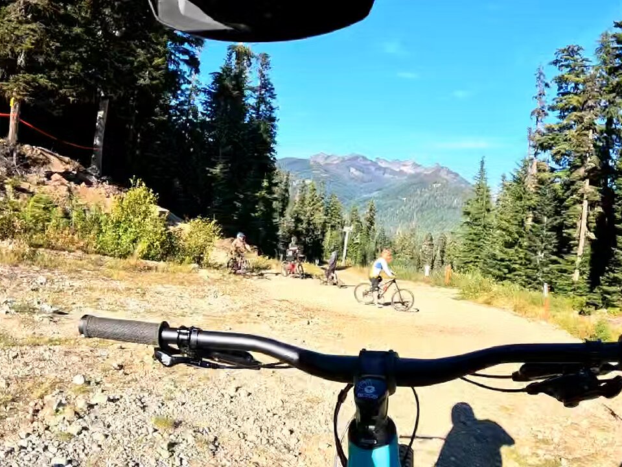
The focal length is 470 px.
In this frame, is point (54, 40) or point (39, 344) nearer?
point (39, 344)

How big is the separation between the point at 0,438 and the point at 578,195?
35.9 metres

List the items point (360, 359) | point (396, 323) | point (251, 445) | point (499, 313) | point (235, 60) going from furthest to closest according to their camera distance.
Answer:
point (235, 60)
point (499, 313)
point (396, 323)
point (251, 445)
point (360, 359)

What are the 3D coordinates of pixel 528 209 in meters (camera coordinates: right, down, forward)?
(19.11, -2.07, 41.35)

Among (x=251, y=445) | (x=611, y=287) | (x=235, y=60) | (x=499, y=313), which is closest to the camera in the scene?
(x=251, y=445)

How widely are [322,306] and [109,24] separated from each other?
61.9 feet

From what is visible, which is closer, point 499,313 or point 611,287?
point 499,313

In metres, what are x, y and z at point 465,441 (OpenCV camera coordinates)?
(1.64, 2.21, 4.99)

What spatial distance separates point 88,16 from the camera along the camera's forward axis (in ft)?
72.5

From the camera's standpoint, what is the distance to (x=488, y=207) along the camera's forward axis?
5662cm

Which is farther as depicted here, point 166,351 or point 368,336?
point 368,336

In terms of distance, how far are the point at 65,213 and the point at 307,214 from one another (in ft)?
194

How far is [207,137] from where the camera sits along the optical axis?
42.9 meters

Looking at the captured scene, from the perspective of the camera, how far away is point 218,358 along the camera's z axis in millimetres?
1470

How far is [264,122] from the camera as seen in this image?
150 ft

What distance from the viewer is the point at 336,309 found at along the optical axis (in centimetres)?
1248

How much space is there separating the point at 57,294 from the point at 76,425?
4.82 metres

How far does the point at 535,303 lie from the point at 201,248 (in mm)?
12054

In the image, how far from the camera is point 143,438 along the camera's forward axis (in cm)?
384

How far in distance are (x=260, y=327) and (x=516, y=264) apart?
1438 inches

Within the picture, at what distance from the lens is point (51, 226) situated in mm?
13643

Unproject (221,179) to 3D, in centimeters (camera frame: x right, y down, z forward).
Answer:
(-776, -464, 4058)

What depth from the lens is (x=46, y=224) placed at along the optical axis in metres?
13.7
